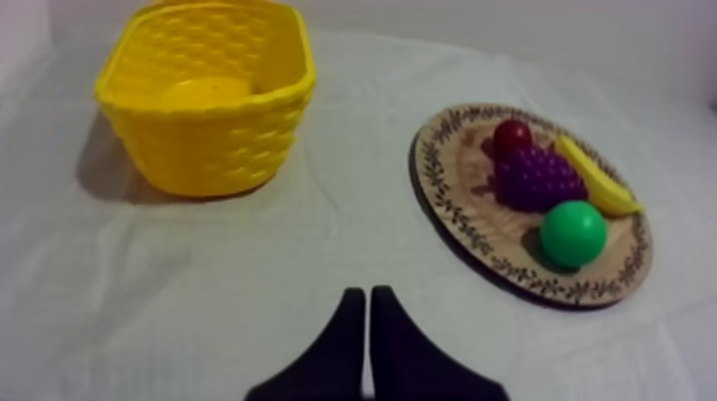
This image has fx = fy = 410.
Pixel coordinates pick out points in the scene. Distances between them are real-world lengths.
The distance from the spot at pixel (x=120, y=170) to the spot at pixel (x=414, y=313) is 319mm.
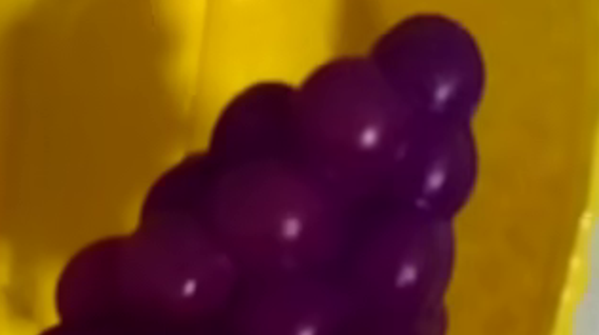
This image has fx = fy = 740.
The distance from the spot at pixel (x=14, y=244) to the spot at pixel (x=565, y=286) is 181mm.
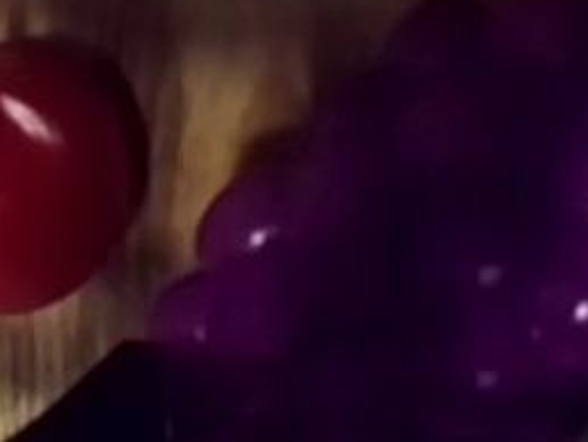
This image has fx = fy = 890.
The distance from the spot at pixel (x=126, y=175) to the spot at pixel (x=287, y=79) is 35mm.
